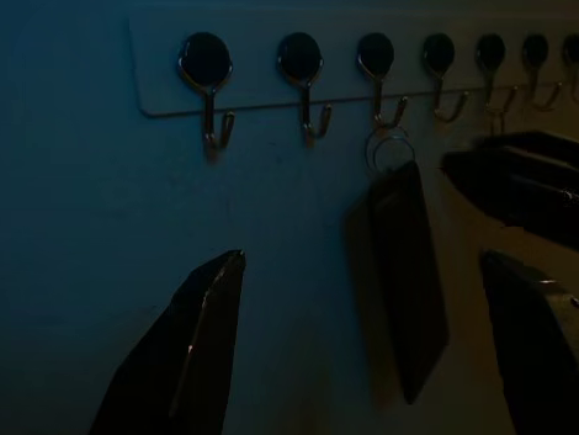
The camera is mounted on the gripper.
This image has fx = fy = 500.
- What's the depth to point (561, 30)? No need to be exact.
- 315 mm
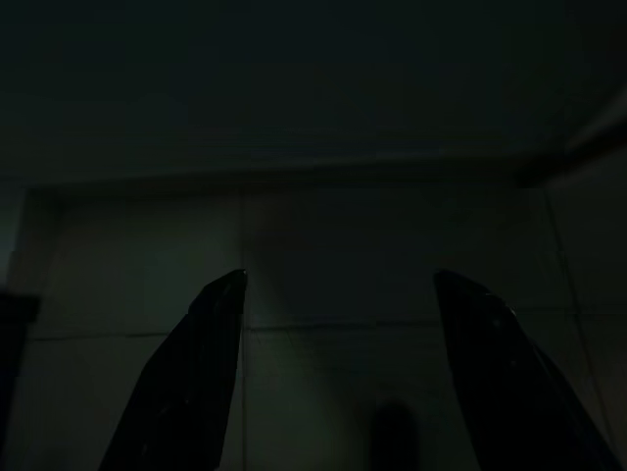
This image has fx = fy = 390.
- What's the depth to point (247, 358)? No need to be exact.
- 671 mm
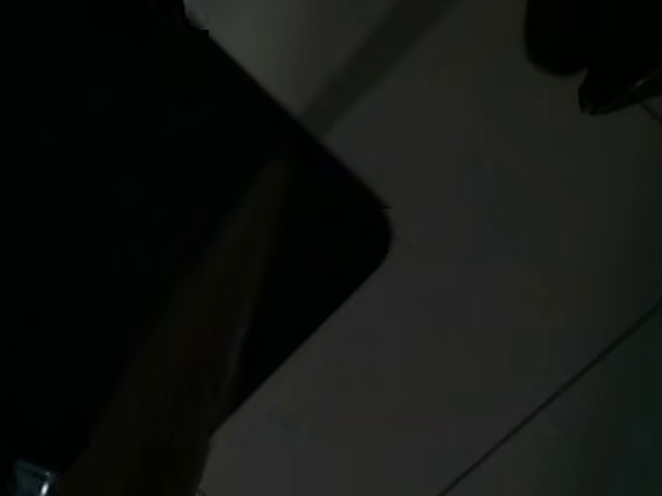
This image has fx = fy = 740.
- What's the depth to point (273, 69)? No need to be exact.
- 719 mm
